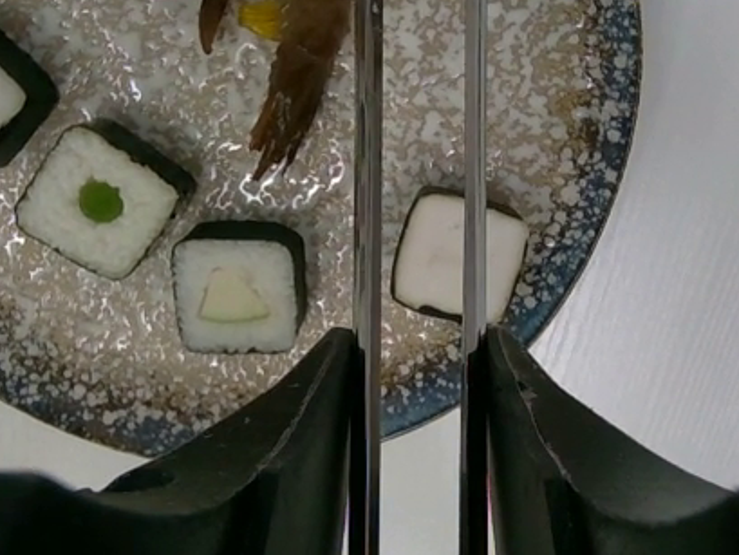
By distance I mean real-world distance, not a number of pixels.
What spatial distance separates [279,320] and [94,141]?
0.081m

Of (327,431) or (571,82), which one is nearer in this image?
(327,431)

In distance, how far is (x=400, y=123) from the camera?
242 mm

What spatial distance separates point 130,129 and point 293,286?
78 mm

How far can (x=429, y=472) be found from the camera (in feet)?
0.961

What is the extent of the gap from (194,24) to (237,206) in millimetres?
63

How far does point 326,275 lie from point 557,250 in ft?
0.275

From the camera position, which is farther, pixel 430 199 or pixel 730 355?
pixel 730 355

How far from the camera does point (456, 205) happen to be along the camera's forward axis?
0.749 feet

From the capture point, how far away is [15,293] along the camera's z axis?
268 mm

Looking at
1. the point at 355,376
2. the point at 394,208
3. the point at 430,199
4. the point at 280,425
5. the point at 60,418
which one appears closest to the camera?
the point at 280,425

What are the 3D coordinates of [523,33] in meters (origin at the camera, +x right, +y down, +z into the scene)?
(0.051, -0.082, 0.230)

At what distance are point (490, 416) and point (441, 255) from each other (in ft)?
0.387

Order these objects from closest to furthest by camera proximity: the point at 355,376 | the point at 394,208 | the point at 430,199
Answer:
1. the point at 355,376
2. the point at 430,199
3. the point at 394,208

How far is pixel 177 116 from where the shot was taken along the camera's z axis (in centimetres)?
24.5

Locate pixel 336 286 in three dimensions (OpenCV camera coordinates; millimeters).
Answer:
(-11, 3, 262)

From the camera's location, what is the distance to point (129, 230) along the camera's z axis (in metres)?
0.237

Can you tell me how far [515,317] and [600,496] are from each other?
191 millimetres

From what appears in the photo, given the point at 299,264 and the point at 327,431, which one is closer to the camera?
the point at 327,431

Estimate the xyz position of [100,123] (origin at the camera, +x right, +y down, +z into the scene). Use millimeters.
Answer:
(-87, -50, 236)

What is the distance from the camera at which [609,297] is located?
0.265 meters

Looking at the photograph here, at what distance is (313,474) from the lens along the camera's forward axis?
86 mm

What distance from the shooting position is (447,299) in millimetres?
236
